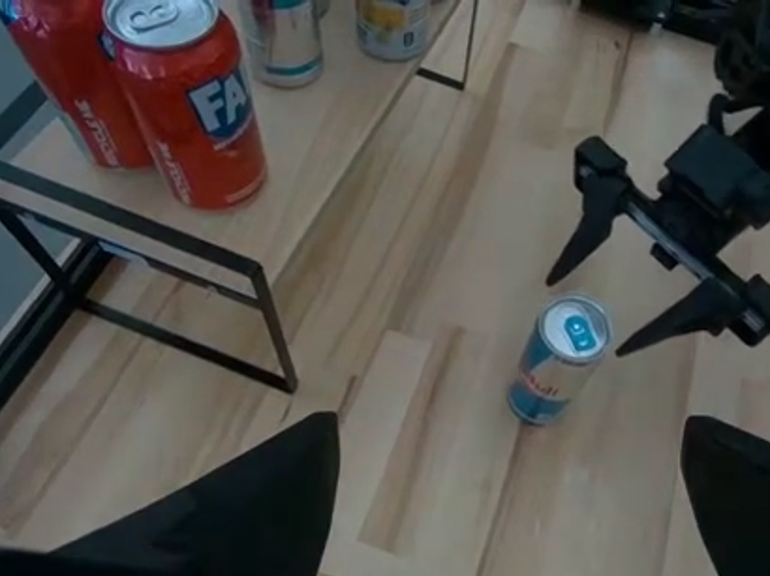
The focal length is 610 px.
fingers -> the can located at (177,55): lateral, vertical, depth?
Left: 0.154 metres, up: 0.088 metres, forward: 0.226 metres.
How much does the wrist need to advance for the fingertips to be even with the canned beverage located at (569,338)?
0.283 metres.
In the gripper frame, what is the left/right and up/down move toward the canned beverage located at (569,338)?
Right: 0.054 metres, down: 0.079 metres.
